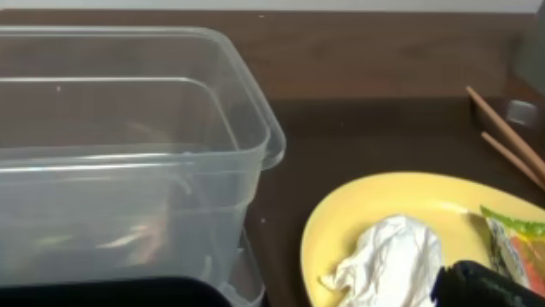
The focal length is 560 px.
Depth-wise, which is further back, the point at (69, 150) or the point at (97, 178)? Answer: the point at (69, 150)
How far off is the point at (447, 102) from whoever took this picture, in mm? Answer: 501 millimeters
In this image, is the point at (156, 231) over 400 millimeters away from the camera? Return a boolean. Answer: false
Please tell me the depth of the point at (216, 87) as seen from the camera. [mm] Answer: 323 millimeters
Which is at a greater distance from the camera, the point at (395, 166) or the point at (178, 76)? Answer: the point at (395, 166)
